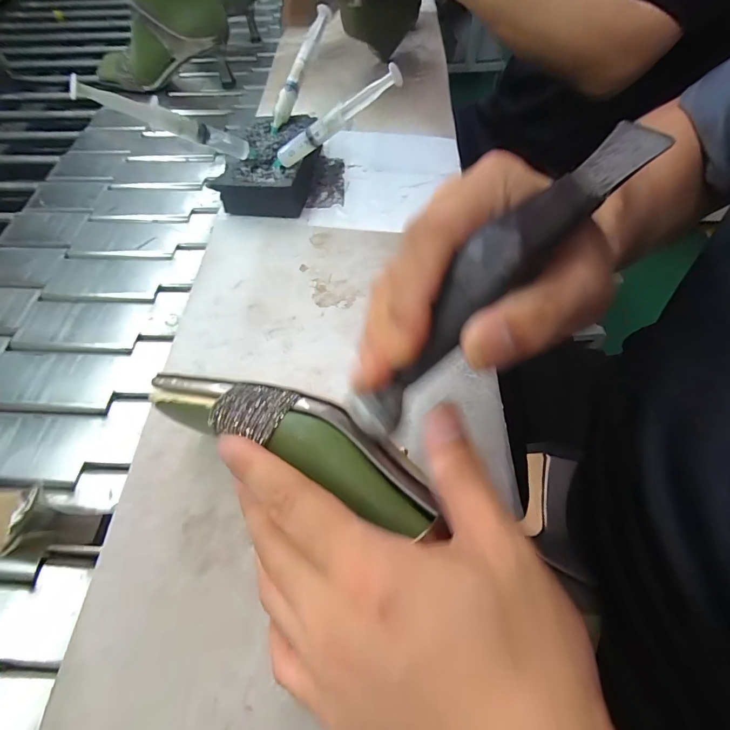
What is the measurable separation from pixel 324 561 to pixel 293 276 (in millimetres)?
253

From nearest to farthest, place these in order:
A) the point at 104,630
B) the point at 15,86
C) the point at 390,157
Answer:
1. the point at 104,630
2. the point at 390,157
3. the point at 15,86

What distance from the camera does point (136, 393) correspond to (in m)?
0.344

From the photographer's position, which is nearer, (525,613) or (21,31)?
(525,613)

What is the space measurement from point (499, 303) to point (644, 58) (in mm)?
544

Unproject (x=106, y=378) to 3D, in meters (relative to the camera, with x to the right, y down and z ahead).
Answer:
(-0.239, 0.012, 0.352)

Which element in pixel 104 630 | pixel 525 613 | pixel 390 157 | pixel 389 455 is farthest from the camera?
pixel 390 157

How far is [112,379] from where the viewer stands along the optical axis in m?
0.351

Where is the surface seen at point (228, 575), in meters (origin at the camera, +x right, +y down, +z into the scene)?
(-0.078, 0.120, 0.218)

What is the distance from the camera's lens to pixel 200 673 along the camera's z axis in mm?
195

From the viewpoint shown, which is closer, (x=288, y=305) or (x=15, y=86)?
(x=288, y=305)

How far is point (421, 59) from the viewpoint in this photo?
56.7 centimetres

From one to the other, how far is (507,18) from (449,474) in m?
0.519

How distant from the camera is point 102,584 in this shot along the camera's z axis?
8.44 inches

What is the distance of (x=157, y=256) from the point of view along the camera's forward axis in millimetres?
438

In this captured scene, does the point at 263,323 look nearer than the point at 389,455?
No

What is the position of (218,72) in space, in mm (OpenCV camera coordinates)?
(-253, -506, 660)

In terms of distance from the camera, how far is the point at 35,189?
0.522 m

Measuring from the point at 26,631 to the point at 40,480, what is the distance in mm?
104

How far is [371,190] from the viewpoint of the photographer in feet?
1.294

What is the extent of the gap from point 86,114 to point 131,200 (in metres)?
0.296

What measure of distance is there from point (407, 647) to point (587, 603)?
3.86 inches

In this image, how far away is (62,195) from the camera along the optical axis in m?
0.500
